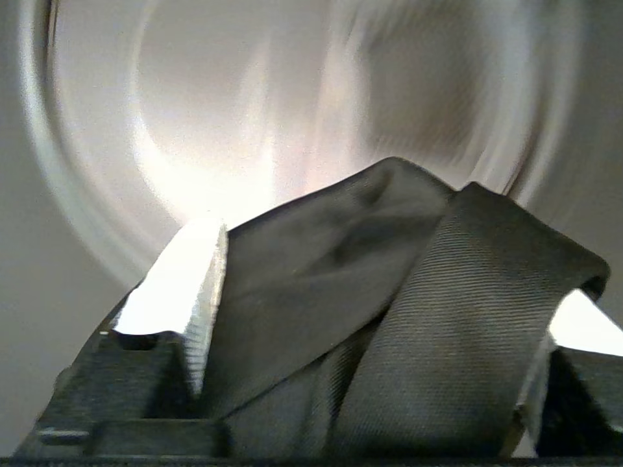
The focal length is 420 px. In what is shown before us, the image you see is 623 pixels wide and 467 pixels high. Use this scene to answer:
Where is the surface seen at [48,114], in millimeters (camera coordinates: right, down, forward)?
(-321, -146, 516)

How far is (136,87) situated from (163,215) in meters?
0.171

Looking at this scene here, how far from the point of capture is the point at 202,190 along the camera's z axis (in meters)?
0.589

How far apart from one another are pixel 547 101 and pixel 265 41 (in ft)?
1.110

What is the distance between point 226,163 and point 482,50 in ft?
1.128

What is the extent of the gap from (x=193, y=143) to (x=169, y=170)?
0.052m

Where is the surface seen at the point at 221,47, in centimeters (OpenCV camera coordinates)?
(-11.3, -23.3, 53.0)

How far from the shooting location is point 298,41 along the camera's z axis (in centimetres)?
51.7

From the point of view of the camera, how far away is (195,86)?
55.0 centimetres

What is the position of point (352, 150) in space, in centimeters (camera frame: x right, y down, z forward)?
(5.3, -10.8, 55.5)

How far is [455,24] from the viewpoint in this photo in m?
0.475

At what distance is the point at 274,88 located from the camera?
0.542 meters

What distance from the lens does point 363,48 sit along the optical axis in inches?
19.86

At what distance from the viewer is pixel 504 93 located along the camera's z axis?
487 millimetres

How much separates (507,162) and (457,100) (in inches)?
3.74

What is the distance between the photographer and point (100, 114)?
543 millimetres

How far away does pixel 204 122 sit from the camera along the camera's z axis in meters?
0.563

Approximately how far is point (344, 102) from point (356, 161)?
0.076m
